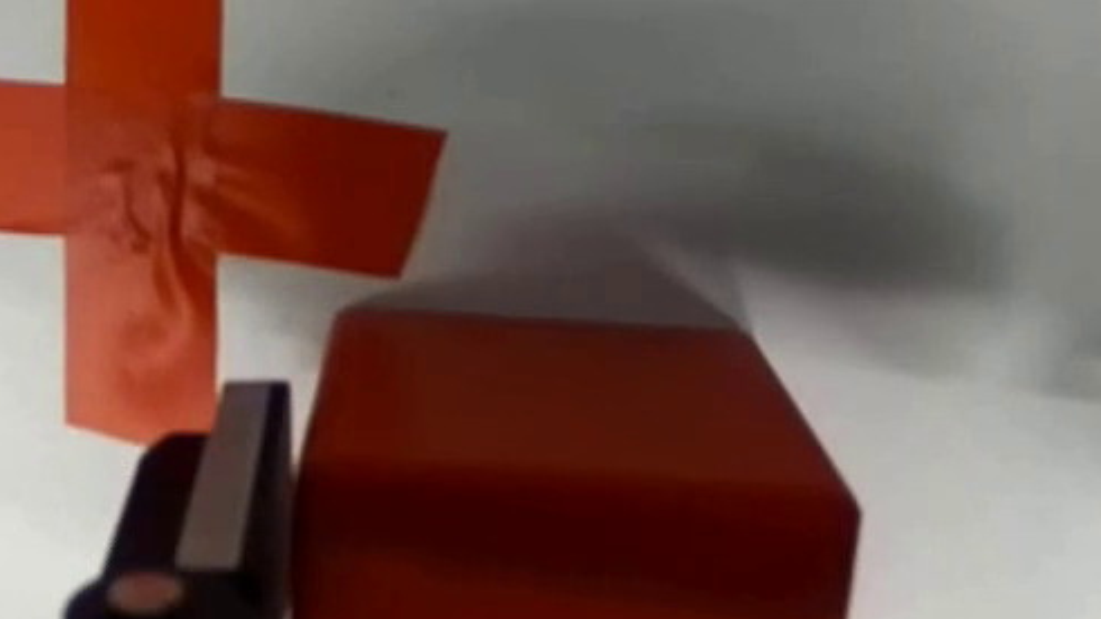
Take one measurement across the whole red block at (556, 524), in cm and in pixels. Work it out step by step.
Physical size ≈ 5.0 cm
Edge pixels: (297, 492), (855, 562)
Apparent size = sqrt((855 - 297)^2 + (562 - 492)^2) = 562 px
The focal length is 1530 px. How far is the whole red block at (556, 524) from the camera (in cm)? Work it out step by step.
Distance = focal length * physical size / apparent size = 1530 * 5.0 / 562 = 13.6 cm
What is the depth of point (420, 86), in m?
0.175
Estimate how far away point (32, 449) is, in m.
0.188
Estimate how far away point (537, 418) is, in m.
0.149
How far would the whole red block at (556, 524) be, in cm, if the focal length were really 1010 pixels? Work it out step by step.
Distance = focal length * physical size / apparent size = 1010 * 5.0 / 562 = 9.0 cm
